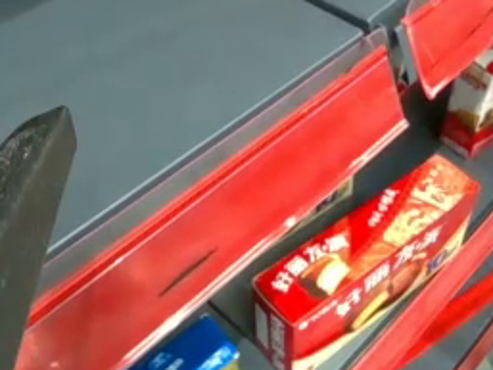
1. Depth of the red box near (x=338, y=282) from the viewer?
55 centimeters from the camera.
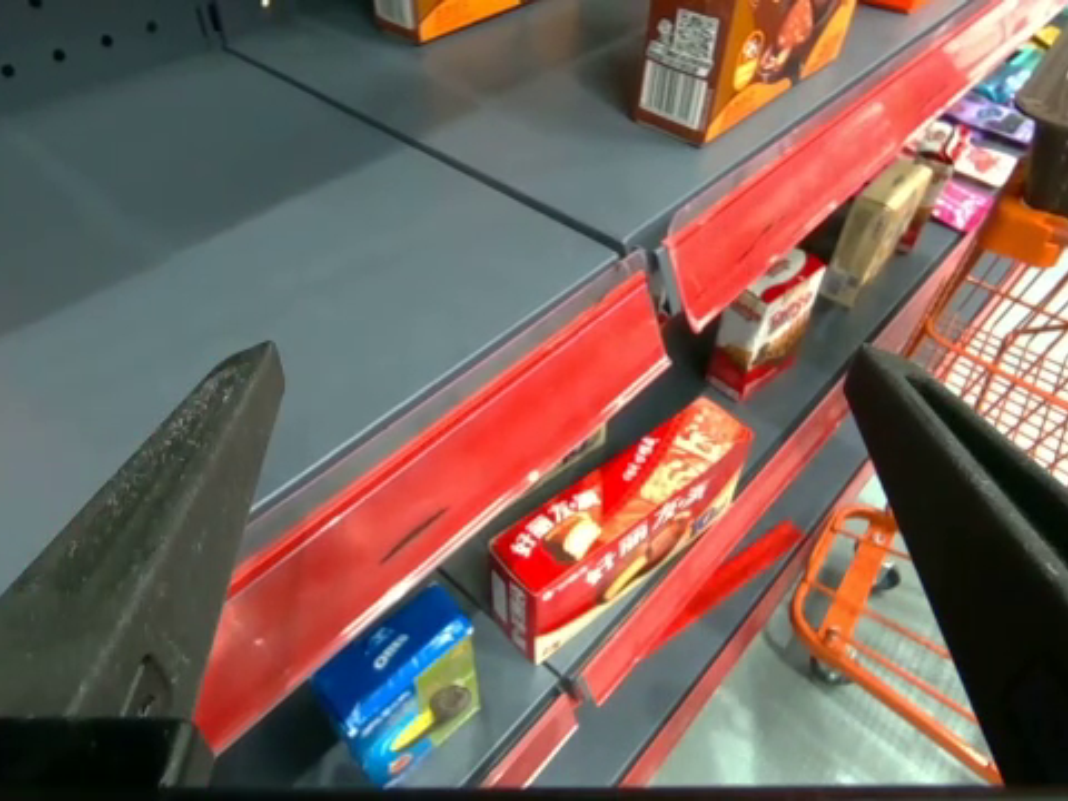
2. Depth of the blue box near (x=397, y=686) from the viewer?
46 centimeters from the camera.
